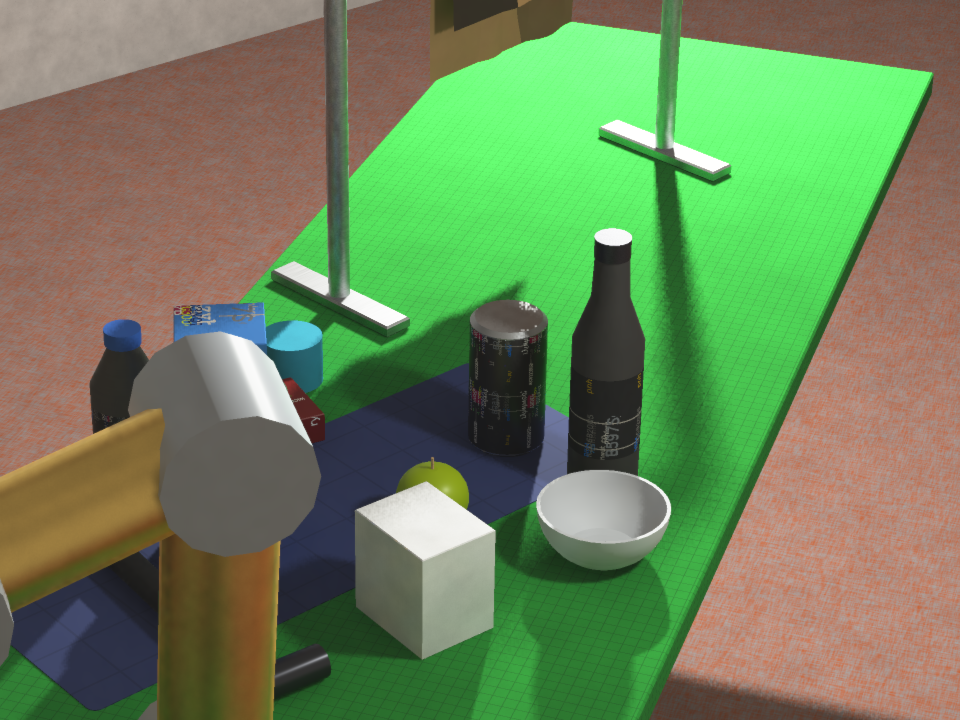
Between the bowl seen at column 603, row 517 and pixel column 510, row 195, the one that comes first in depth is the bowl seen at column 603, row 517.
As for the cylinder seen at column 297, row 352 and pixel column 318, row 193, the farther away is pixel column 318, row 193.
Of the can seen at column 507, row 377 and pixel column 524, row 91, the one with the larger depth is pixel column 524, row 91.
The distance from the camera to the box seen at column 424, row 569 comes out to 1.87 metres.
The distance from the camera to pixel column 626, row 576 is 2.01 metres.
